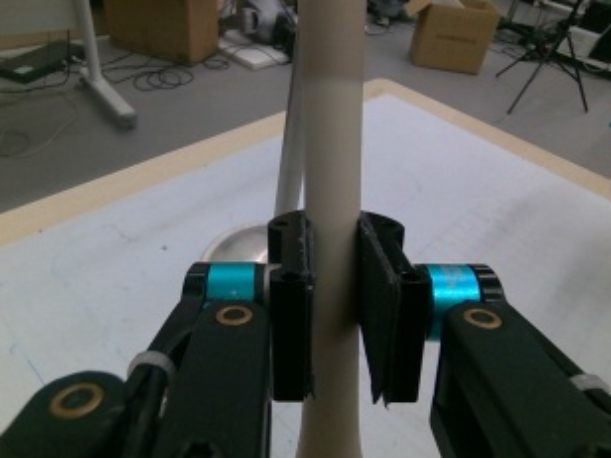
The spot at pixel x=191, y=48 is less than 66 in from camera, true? No.
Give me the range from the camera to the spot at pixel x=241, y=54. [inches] 94.3 in.
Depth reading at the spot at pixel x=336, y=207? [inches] 3.9 in.
